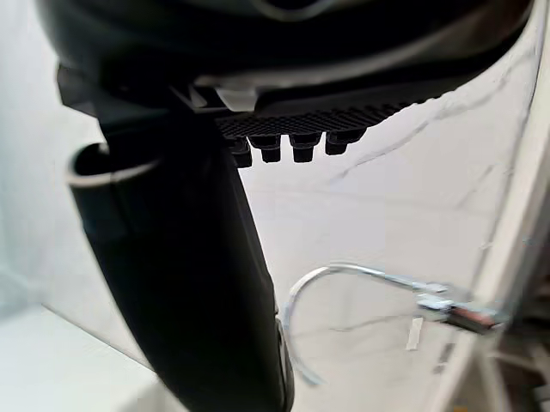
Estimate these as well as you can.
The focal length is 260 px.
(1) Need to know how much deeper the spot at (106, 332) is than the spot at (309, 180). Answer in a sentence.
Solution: The depth gap between the spot at (309, 180) and the farther spot at (106, 332) is 366 millimeters.
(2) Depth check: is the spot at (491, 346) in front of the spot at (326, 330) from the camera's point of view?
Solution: yes
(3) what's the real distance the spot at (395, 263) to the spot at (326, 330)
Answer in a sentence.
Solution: The distance separating the spot at (395, 263) and the spot at (326, 330) is roughly 244 millimeters.
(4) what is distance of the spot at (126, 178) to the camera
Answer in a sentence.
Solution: The range from the camera to the spot at (126, 178) is 46 millimeters.
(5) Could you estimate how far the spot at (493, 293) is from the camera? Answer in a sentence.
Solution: The spot at (493, 293) appears at a camera distance of 406 millimeters.
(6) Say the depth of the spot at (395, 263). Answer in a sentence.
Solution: The camera is separated from the spot at (395, 263) by 537 millimeters.
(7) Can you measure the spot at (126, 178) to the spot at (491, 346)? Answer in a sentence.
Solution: The 3D distance between the spot at (126, 178) and the spot at (491, 346) comes to 491 millimeters.
